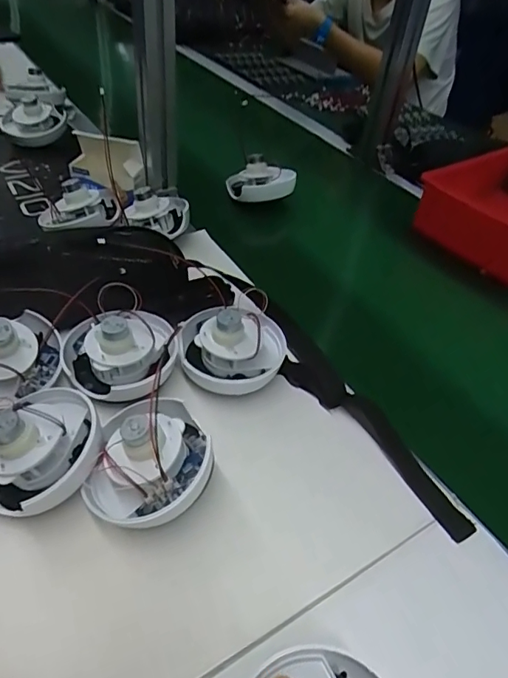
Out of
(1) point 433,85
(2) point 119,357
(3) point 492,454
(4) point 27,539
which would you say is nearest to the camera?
(4) point 27,539

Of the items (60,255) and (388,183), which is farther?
(388,183)

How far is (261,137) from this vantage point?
3.893 ft

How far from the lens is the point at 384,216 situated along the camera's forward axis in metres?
0.892

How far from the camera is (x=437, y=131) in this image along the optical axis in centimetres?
96.2

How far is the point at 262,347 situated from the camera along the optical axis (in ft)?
1.550

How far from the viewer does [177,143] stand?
631 mm

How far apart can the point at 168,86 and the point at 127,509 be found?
0.440m

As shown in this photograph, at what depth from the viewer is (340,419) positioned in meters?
0.477

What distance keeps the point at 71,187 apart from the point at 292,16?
2.287 ft

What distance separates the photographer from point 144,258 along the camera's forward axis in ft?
1.796

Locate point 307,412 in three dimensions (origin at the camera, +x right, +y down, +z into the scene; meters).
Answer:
(0.053, 0.073, 0.489)

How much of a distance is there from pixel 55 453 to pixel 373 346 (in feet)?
1.768

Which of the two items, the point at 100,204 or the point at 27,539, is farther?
the point at 100,204

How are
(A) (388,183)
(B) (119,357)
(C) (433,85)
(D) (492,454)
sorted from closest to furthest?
1. (B) (119,357)
2. (D) (492,454)
3. (A) (388,183)
4. (C) (433,85)

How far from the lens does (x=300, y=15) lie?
1.023 meters

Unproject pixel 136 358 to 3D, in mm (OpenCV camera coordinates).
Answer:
(-107, 18, 448)

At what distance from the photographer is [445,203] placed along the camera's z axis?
2.223 feet

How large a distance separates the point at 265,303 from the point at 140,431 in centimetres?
19.4

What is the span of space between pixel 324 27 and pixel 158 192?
628 mm

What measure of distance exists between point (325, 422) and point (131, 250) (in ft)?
0.905

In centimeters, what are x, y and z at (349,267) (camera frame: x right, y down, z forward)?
(17.9, -13.4, 92.0)

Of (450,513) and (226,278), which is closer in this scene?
(450,513)
